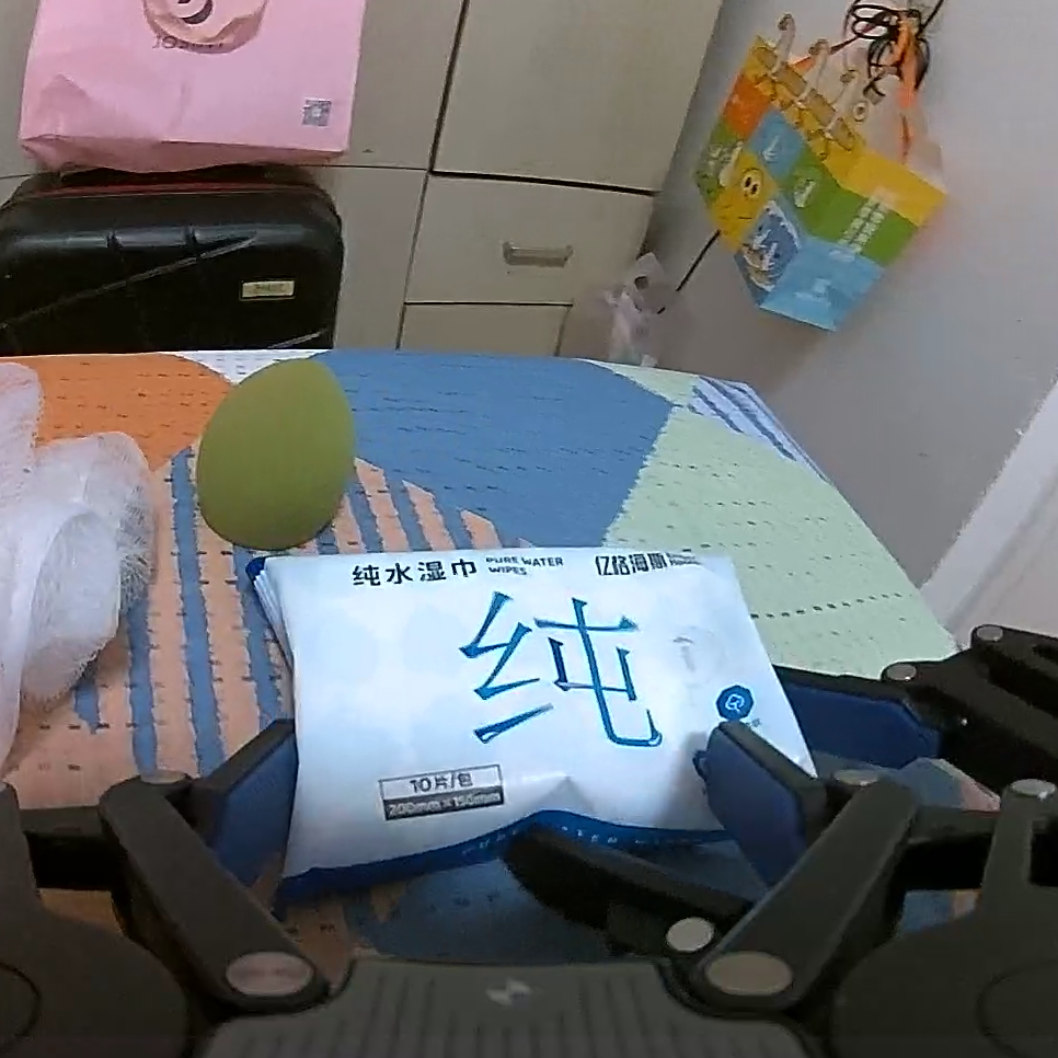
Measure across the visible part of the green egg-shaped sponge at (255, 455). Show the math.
Physical size ≈ 4.0 cm
Endpoints: (197, 455), (354, 455)
Size in the image = 354 - 197 = 157 px
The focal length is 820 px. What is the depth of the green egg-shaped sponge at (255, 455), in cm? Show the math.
Depth = focal length * physical size / size in the image = 820 * 4.0 / 157 = 20.9 cm
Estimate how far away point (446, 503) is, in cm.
23.3
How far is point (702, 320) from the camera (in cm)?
101.9
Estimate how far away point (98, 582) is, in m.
0.134
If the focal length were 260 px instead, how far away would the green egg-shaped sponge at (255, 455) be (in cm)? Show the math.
Depth = focal length * physical size / size in the image = 260 * 4.0 / 157 = 6.6 cm
